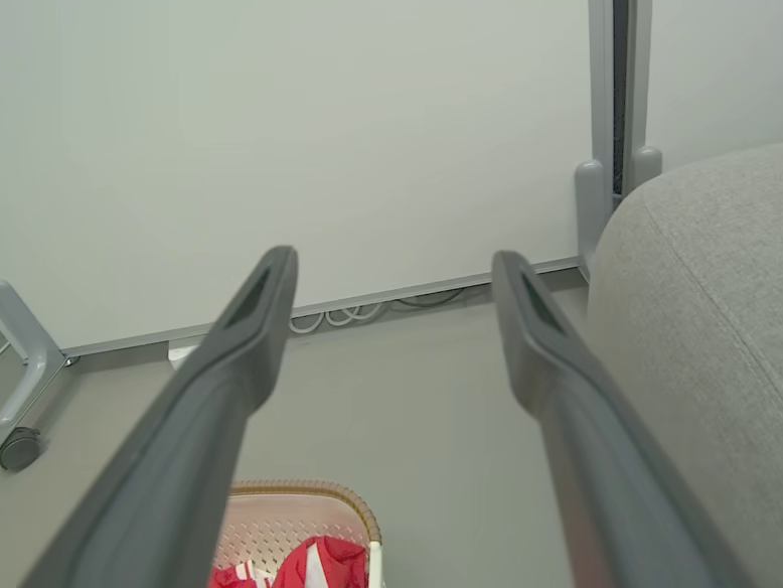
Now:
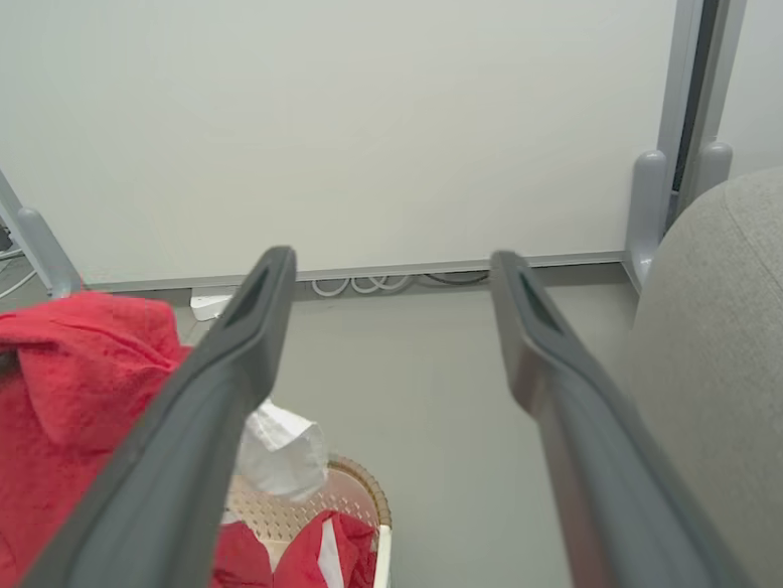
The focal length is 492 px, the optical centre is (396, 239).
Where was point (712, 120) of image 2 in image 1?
[638, 128]
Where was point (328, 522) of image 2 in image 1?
[313, 546]
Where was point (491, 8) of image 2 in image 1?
[422, 47]
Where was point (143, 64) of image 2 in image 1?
[100, 129]
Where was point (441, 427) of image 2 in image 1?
[423, 446]
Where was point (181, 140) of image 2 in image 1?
[143, 197]
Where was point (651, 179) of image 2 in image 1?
[592, 186]
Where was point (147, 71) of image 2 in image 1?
[104, 136]
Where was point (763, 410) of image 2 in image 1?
[686, 383]
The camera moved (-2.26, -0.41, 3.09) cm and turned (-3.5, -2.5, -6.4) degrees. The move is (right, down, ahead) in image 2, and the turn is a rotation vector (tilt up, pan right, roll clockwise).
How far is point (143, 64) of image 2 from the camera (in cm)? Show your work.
Match in image 1: (100, 129)
Lens distortion: small
Without the rotation = (100, 129) rotated by (3.5, 2.5, 6.4) degrees = (139, 69)
Parallax in y = 69 - 64 = 5 px, too small to triangulate
Depth by eye ~ 63.1 cm
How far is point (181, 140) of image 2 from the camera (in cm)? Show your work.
Match in image 1: (143, 197)
Lens distortion: small
Without the rotation = (143, 197) rotated by (3.5, 2.5, 6.4) degrees = (175, 141)
Parallax in x = 175 - 181 = -6 px, too small to triangulate
Depth by eye ~ 69.0 cm
